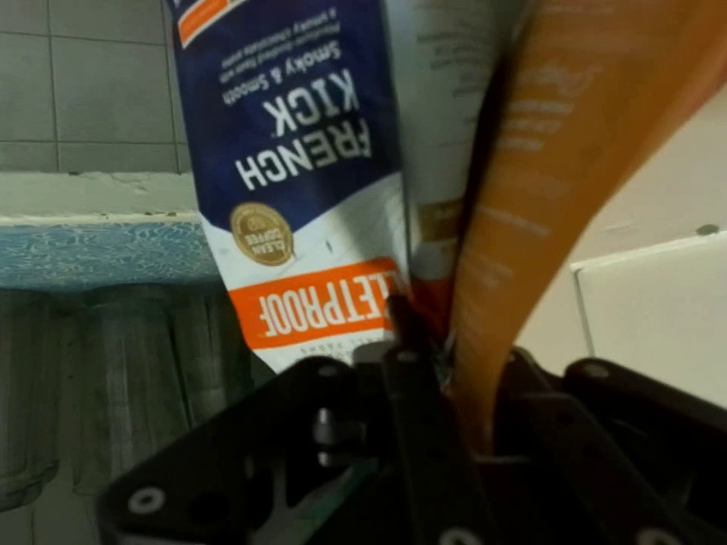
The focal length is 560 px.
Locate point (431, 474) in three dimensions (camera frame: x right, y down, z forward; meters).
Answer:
(0.010, 0.030, 0.083)

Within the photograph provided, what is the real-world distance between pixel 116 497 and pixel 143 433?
0.384 metres

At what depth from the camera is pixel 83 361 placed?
442 millimetres

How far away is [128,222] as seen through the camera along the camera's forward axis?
0.241 m

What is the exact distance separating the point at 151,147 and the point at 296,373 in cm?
49.3

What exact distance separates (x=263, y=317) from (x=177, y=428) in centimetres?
31.0

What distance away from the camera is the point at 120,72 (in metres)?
0.548

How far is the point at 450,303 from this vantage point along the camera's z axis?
0.523 feet

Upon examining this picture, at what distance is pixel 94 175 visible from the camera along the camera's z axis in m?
0.233

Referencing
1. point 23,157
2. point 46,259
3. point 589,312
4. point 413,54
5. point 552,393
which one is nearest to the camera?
point 552,393

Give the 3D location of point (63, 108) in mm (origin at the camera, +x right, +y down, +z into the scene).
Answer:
(-290, -159, 516)

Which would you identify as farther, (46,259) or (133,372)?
(133,372)

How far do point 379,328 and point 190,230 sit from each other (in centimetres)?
14.4

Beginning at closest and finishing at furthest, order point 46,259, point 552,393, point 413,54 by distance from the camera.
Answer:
1. point 552,393
2. point 413,54
3. point 46,259

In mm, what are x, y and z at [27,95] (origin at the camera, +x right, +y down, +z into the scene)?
(-319, -169, 505)

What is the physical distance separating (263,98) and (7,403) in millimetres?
306

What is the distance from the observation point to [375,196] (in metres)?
0.154

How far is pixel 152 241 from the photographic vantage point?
27.9 centimetres

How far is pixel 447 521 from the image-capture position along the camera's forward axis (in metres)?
0.073

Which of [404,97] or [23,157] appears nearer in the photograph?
[404,97]

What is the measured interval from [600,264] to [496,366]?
0.481ft

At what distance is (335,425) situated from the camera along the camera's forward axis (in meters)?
0.119

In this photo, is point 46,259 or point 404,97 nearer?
point 404,97
